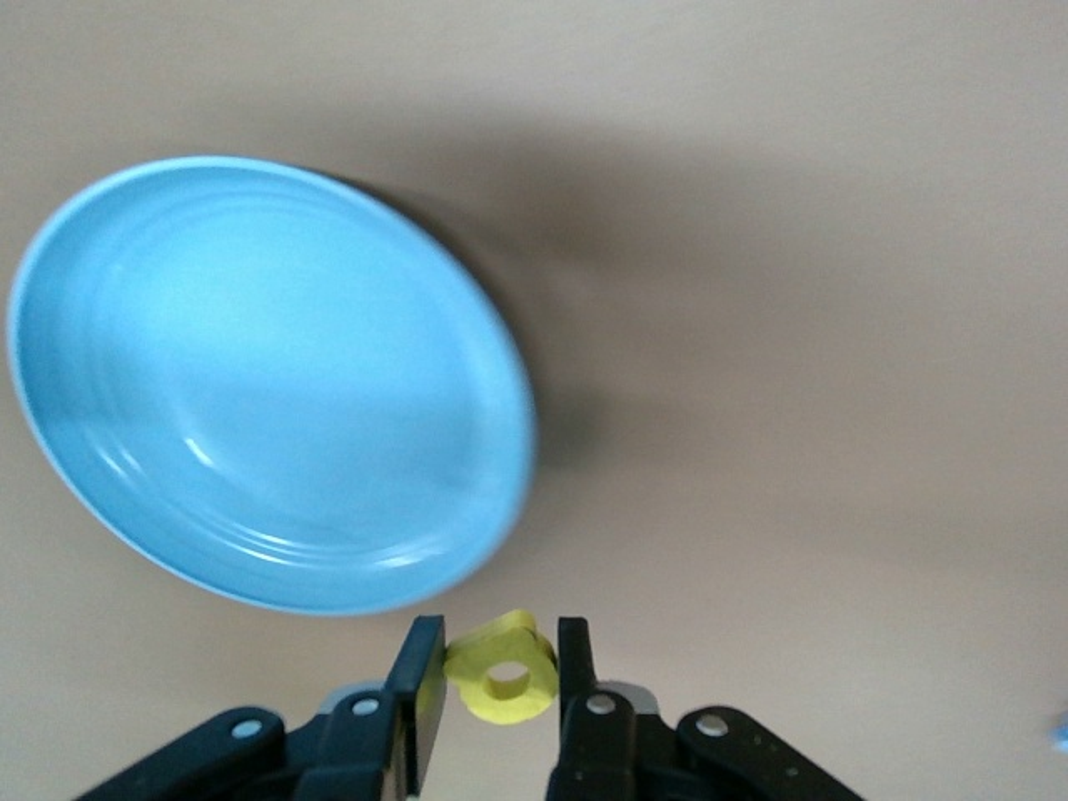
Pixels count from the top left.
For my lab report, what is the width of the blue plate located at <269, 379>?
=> Roughly 20.0 centimetres.
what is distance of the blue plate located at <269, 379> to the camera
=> It's about 26.2 centimetres away.
